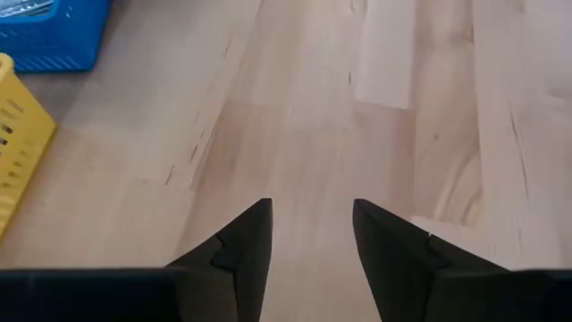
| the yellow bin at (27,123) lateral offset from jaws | 17.0 centimeters to the left |
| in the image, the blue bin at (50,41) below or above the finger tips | above |
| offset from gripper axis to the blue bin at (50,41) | 16.4 centimeters to the left and 6.6 centimeters up |
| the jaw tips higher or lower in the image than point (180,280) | higher |
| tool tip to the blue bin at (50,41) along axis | 10.4 centimeters |
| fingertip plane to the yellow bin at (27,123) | 7.6 centimeters |
